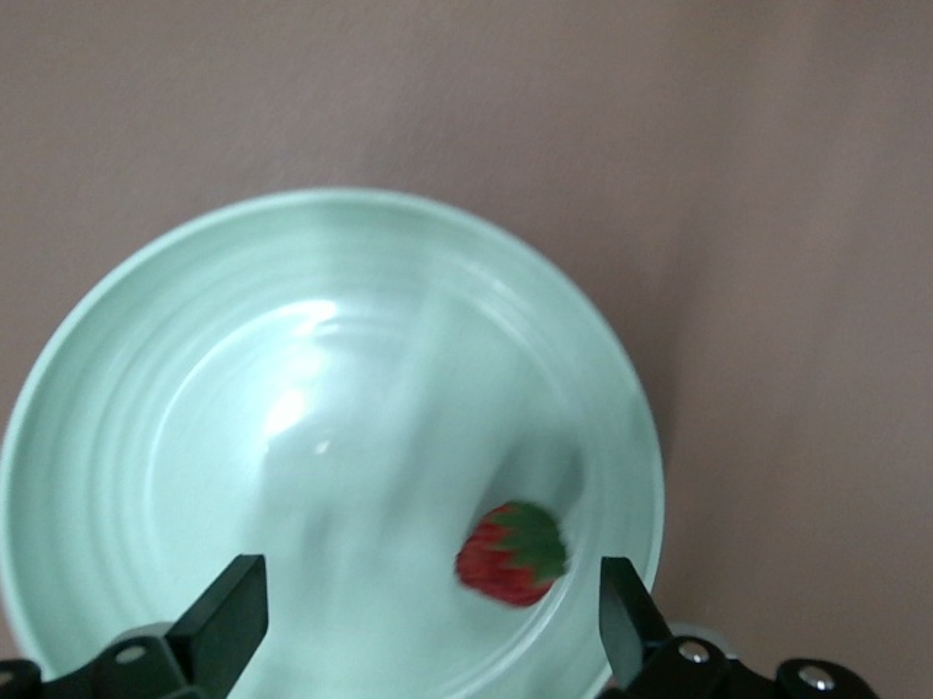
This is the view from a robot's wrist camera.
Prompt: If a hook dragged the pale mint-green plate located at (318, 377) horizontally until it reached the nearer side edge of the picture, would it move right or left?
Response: Left

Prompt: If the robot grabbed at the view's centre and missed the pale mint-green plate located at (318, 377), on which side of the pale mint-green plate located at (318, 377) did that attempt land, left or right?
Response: Right

